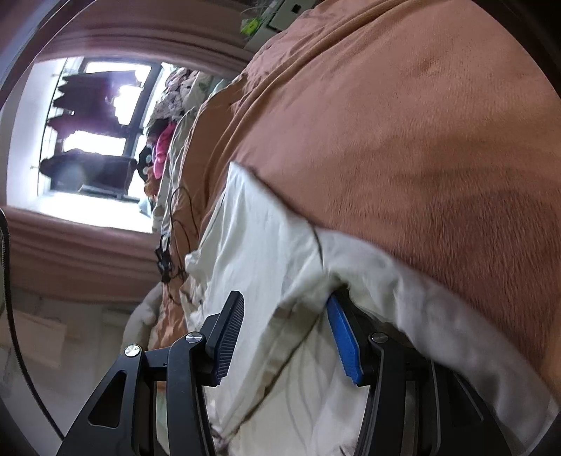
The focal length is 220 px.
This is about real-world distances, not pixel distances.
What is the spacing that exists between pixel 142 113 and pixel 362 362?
8.230 feet

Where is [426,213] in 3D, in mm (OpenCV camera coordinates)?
(63, -12, 80)

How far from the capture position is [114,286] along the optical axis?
131.6cm

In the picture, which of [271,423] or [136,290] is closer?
[271,423]

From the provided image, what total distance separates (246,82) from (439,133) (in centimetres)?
60.7

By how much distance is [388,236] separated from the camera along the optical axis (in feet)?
0.319

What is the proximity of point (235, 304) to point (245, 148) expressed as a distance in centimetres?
29.2

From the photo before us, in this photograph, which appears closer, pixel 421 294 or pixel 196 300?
pixel 421 294

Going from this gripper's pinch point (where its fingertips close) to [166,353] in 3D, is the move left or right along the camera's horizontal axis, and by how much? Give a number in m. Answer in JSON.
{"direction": "left", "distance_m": 0.048}

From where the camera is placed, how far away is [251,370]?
15.2cm

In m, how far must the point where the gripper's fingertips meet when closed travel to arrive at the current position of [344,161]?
0.096

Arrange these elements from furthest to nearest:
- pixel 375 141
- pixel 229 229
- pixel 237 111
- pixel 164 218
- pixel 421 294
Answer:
pixel 164 218, pixel 237 111, pixel 229 229, pixel 375 141, pixel 421 294

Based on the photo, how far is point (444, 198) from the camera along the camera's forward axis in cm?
7.2

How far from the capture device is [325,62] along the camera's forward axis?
0.162 m

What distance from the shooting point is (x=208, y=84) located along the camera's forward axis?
1.084 metres

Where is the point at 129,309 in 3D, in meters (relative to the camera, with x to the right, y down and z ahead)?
(-1.337, 0.597, 1.469)

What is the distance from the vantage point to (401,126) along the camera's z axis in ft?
0.301

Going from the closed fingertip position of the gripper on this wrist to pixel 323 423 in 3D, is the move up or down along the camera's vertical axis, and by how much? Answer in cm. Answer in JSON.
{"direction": "down", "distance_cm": 7.9}

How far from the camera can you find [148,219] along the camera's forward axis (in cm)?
189.8

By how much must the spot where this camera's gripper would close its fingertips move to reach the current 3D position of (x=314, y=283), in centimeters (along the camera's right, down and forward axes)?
(1.6, -1.4, -1.5)

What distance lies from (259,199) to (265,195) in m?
0.011

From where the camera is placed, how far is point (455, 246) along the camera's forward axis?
66 mm

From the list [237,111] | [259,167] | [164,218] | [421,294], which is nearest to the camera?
[421,294]

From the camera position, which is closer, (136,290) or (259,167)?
(259,167)

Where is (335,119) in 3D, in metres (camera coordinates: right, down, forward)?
(0.040, -0.092, 0.141)

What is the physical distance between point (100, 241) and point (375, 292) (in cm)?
168.9

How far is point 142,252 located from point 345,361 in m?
1.633
